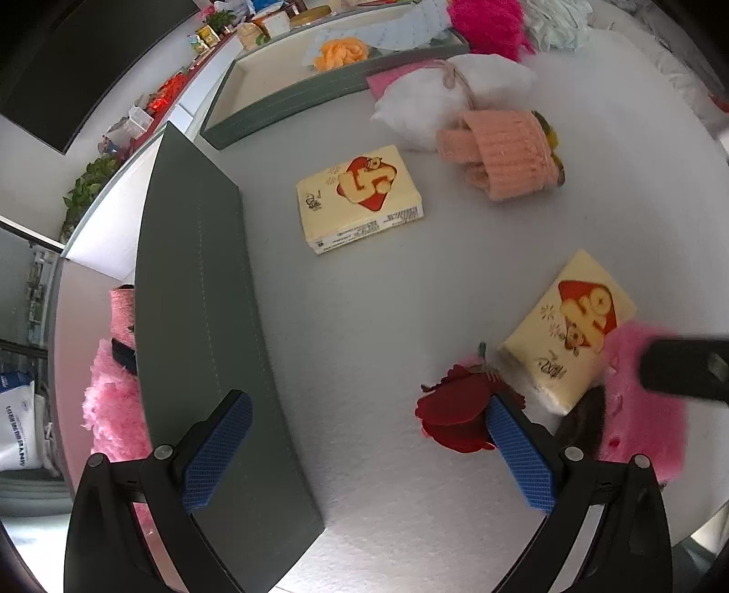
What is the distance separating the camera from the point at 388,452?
143mm

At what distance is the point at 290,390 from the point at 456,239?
0.449 ft

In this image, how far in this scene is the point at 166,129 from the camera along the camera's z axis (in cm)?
12.1

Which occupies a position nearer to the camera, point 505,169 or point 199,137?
point 505,169

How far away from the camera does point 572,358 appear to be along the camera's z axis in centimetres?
10.9

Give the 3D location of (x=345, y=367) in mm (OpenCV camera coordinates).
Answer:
(-12, 32, 160)

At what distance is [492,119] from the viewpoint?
0.403ft

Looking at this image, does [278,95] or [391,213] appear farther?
[278,95]

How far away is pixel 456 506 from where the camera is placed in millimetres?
126

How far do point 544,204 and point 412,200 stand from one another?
0.090 m

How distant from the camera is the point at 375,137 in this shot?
0.636ft

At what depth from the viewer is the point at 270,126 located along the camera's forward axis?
0.768 feet

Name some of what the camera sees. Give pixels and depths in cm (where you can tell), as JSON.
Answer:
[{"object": "salmon knitted cloth", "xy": [506, 151], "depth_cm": 12.1}, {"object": "white pouch", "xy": [437, 95], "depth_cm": 13.3}, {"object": "dark red fabric flower", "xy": [455, 415], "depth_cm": 10.2}, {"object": "orange flower", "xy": [342, 52]}]

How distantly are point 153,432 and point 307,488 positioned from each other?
109 millimetres

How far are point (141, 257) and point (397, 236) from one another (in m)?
0.143

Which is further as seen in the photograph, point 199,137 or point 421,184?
point 199,137

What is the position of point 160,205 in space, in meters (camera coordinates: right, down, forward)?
(-0.108, -0.056, 0.111)

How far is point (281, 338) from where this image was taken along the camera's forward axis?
0.175 metres
